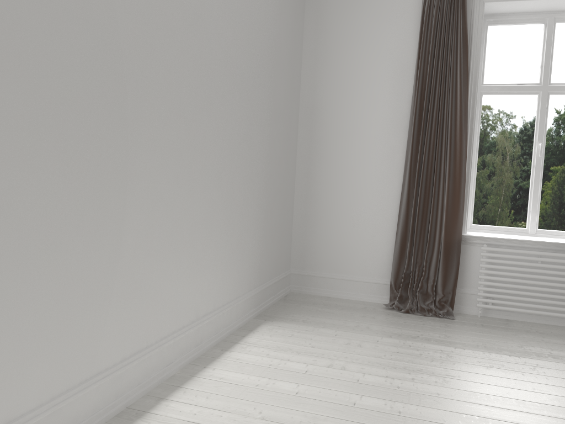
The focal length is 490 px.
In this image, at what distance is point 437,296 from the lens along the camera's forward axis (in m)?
4.11

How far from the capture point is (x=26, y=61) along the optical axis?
155 centimetres

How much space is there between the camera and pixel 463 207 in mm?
4041

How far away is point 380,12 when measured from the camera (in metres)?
4.28

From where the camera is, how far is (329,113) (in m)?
4.46

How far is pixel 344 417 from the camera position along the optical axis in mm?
2203

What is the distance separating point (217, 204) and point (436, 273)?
209 centimetres

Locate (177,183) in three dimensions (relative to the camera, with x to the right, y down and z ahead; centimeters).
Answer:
(-54, -15, 251)

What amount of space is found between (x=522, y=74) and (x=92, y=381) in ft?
13.6

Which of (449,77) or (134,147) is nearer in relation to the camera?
(134,147)

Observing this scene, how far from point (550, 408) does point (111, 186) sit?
7.63 feet

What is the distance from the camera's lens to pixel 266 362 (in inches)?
111

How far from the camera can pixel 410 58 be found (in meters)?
4.23

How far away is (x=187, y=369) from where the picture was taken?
2.64m

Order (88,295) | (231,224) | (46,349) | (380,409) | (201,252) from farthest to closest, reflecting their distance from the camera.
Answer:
(231,224) → (201,252) → (380,409) → (88,295) → (46,349)

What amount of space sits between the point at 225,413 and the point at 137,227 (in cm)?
92

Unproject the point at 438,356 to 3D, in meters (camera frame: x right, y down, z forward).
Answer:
(0.98, 0.91, 3.06)

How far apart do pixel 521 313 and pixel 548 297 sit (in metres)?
0.25

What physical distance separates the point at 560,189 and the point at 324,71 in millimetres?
2316

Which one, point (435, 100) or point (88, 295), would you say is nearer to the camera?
point (88, 295)

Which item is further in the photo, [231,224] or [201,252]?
[231,224]

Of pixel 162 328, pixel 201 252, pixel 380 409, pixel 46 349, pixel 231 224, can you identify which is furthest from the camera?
pixel 231 224

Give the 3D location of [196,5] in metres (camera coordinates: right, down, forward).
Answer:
(-0.45, -1.08, 2.57)
